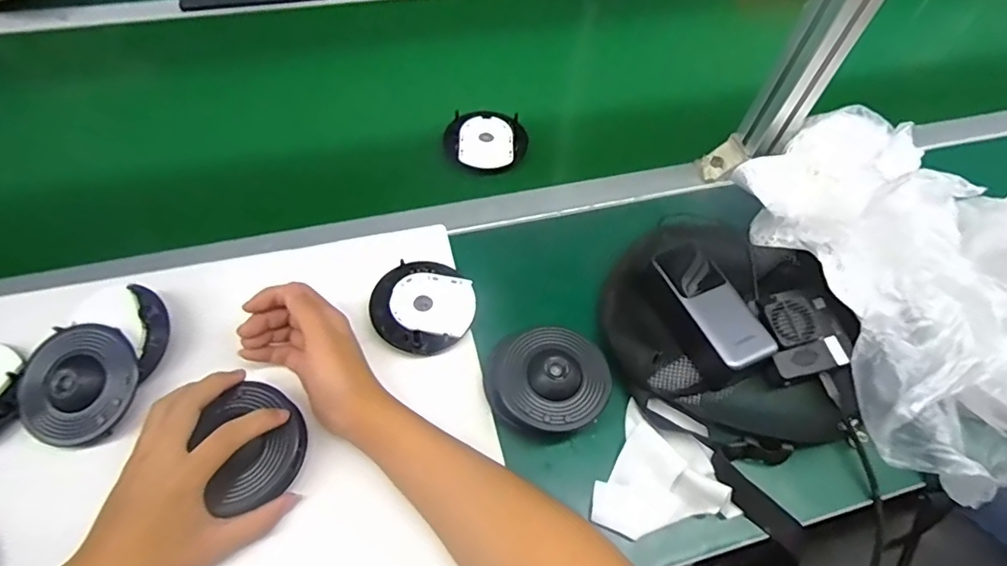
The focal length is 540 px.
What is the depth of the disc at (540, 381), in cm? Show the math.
Endpoints: (484, 381), (612, 381)
True size ≈ 10.9 cm
Size in pixels = 612 - 484 = 128 px
Depth = focal length × true size / size in pixels = 540 × 10.9 / 128 = 46.0 cm
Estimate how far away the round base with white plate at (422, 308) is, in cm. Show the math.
Endpoints: (368, 308), (476, 308)
True size ≈ 10.1 cm
Size in pixels = 476 - 368 = 108 px
Depth = focal length × true size / size in pixels = 540 × 10.1 / 108 = 50.5 cm
